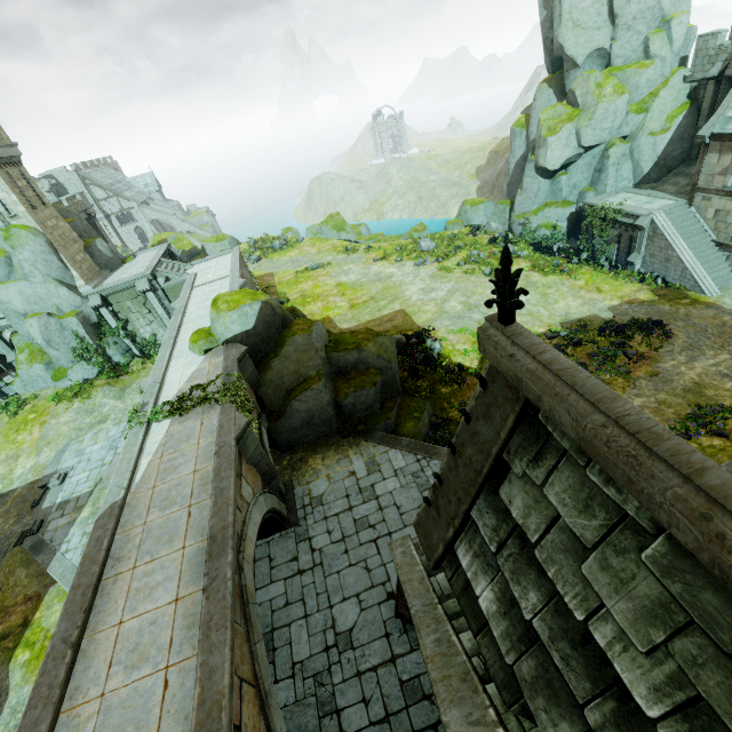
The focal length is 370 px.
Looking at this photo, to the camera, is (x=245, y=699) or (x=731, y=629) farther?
(x=245, y=699)

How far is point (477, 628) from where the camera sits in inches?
178

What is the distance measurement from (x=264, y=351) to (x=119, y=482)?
820 centimetres

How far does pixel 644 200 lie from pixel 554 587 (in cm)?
3027

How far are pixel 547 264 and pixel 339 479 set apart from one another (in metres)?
21.9

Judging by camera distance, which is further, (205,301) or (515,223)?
(515,223)

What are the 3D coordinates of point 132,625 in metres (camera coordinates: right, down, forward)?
(-5.24, 5.80, 8.20)

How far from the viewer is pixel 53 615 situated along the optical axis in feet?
49.4

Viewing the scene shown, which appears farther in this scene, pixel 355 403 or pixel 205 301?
pixel 205 301

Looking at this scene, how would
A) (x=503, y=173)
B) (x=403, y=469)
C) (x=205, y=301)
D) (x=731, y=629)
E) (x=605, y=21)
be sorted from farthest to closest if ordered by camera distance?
1. (x=503, y=173)
2. (x=605, y=21)
3. (x=205, y=301)
4. (x=403, y=469)
5. (x=731, y=629)

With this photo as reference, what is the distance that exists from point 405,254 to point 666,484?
108 feet

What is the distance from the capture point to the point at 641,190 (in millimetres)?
25969

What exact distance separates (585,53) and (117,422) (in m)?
41.3

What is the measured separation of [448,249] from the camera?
103ft

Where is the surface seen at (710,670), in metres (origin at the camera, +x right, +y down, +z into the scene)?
(2.26, 2.00, 2.40)

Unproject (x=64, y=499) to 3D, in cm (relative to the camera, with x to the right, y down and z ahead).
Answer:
(-1572, 695, 1909)

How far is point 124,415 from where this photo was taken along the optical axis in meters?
24.0

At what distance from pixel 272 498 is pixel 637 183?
3241 centimetres

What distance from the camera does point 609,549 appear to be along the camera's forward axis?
10.1 ft

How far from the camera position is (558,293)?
24.5m

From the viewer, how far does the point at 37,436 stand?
23781 mm

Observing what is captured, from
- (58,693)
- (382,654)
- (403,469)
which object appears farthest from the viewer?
(403,469)

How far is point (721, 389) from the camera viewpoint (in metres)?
16.2
